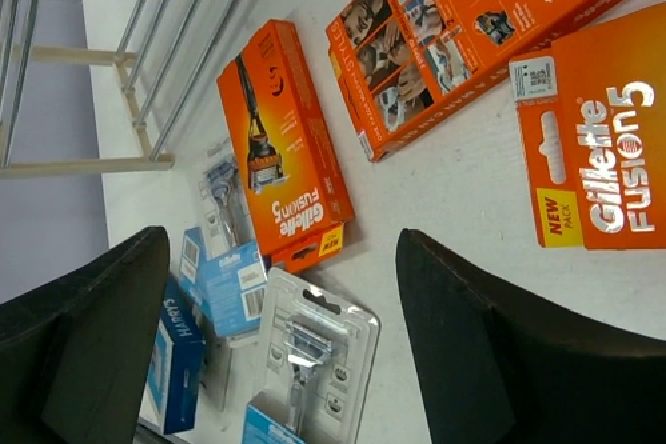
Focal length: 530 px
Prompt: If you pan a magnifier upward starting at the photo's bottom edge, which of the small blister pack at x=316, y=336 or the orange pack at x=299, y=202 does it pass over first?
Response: the small blister pack

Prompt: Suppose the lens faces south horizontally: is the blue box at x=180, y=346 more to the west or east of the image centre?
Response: east

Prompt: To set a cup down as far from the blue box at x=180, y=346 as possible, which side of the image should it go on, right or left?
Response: right

